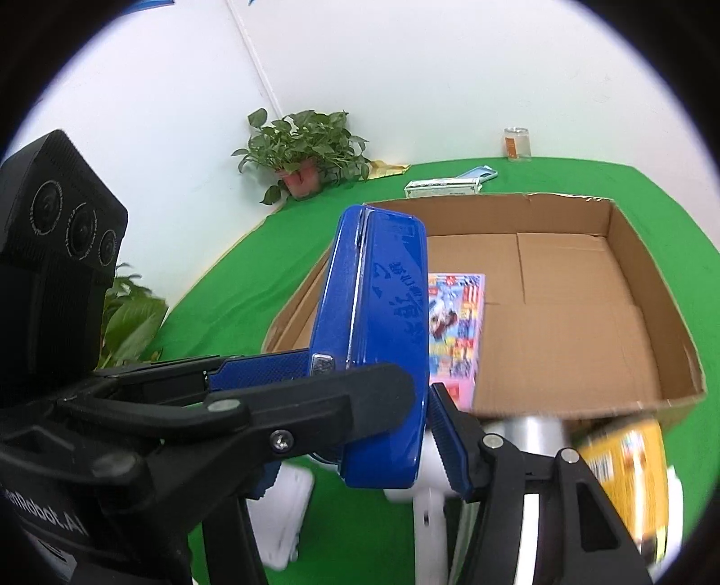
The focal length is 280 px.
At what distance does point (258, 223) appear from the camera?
0.94m

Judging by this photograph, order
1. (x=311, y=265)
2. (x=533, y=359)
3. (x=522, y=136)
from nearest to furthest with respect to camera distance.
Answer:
1. (x=533, y=359)
2. (x=311, y=265)
3. (x=522, y=136)

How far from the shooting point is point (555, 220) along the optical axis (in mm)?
331

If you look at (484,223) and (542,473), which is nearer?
(542,473)

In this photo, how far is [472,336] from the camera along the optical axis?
0.804ft

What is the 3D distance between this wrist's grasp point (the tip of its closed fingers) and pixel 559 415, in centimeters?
12.6

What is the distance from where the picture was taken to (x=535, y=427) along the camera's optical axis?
0.13 m

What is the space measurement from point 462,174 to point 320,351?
76.5cm

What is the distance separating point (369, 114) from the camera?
80.1 cm

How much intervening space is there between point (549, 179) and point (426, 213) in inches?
16.58

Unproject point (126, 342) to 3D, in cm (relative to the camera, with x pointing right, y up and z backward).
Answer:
(-34.2, -4.6, -29.2)

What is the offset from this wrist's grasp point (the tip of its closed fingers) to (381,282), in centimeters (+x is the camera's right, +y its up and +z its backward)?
(0.8, 4.9, 0.0)

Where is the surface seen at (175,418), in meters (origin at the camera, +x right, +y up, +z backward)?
(-0.043, -0.025, -0.050)

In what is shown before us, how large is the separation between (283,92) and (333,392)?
1.18 meters

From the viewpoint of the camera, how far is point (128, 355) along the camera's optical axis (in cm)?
29.2

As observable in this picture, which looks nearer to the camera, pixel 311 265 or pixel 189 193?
pixel 311 265

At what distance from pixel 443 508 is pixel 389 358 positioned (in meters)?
0.13

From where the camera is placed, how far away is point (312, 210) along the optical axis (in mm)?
800

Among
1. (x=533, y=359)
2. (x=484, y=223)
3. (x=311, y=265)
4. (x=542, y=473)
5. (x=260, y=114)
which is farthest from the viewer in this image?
(x=260, y=114)

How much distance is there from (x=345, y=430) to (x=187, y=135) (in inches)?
37.83

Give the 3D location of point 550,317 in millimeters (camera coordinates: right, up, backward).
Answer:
(207, -8, -254)

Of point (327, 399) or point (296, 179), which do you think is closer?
point (327, 399)

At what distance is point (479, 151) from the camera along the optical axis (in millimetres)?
759

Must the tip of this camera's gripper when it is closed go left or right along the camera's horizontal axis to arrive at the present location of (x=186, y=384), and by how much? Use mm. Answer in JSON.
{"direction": "left", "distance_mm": 78}

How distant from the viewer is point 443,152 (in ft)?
2.67

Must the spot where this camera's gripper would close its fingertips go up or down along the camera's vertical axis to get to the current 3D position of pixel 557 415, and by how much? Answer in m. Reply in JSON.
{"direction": "down", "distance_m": 0.029}

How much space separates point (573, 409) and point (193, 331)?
636 mm
